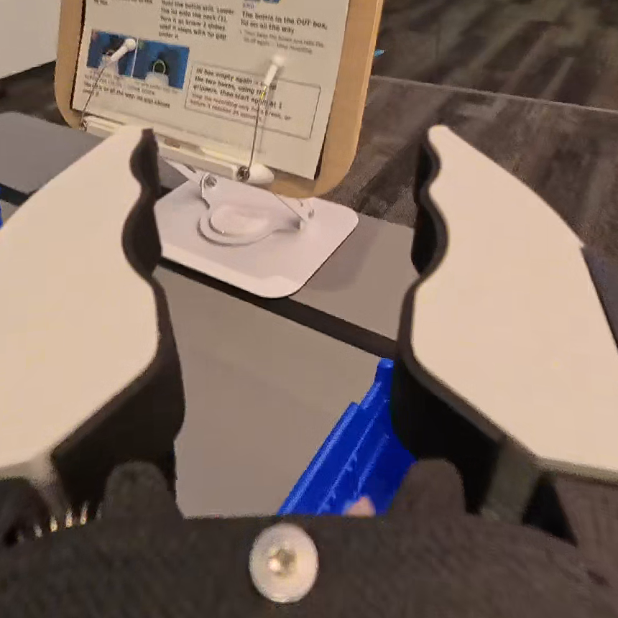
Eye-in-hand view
- closer to camera: point x=51, y=160 or point x=455, y=157?
- Point x=455, y=157
- How far is point x=552, y=264 from me, looking through this camera? Roughly is fine.
- 0.09m
- Determine whether point x=208, y=305 is located at a distance greater than 0.34m from the camera.
- Yes
